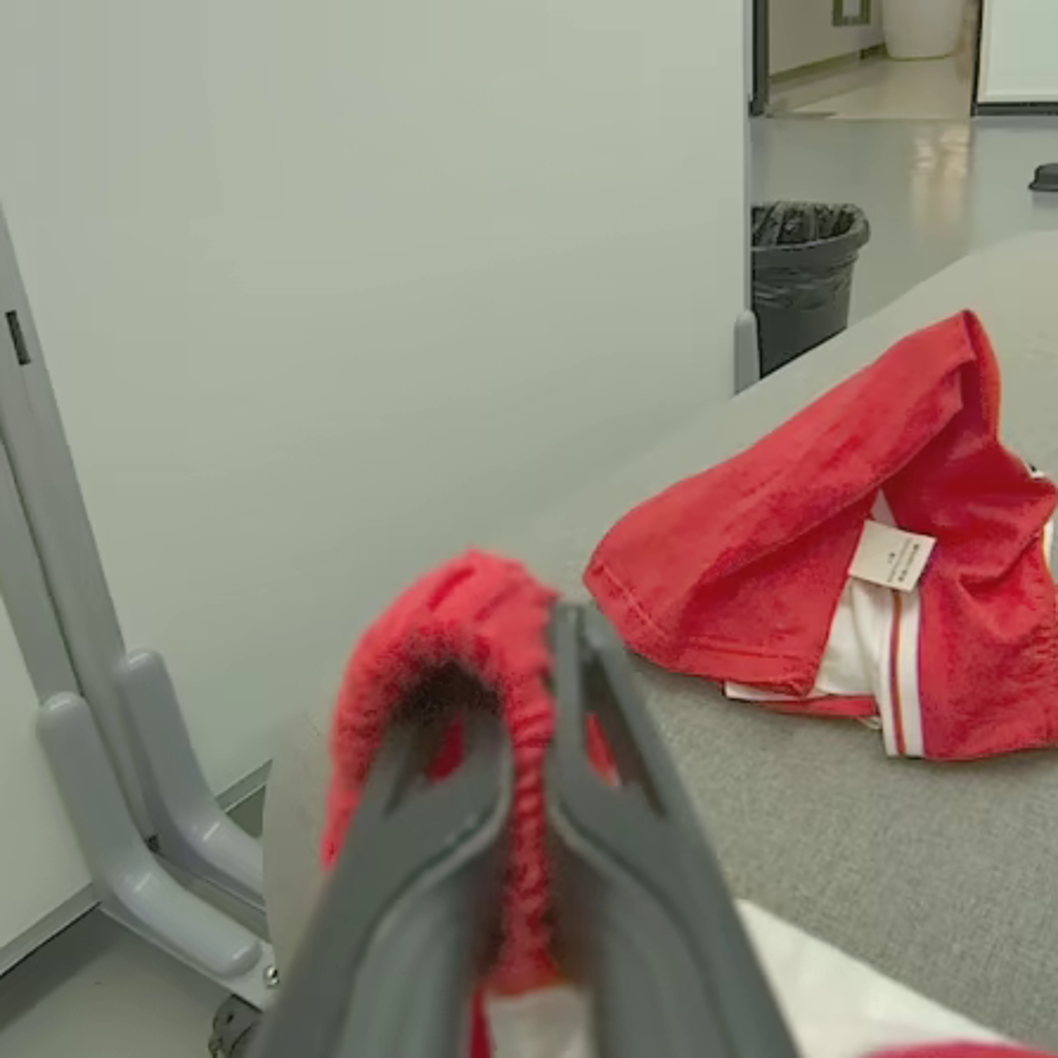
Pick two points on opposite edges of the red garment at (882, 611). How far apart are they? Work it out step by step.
Actual size ≈ 15.8 cm
Opposite edges: (771, 434), (974, 757)
Size in pixels = √((974 − 771)² + (757 − 434)²) = 381 px
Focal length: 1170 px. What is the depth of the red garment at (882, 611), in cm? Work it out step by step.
Distance from the camera = focal length × actual size ÷ size in pixels = 1170 × 15.8 ÷ 381 = 48.5 cm
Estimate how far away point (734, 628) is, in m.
0.509
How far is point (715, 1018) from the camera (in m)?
0.065
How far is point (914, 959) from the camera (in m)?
0.410
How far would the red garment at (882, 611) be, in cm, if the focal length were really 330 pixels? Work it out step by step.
Distance from the camera = focal length × actual size ÷ size in pixels = 330 × 15.8 ÷ 381 = 13.7 cm
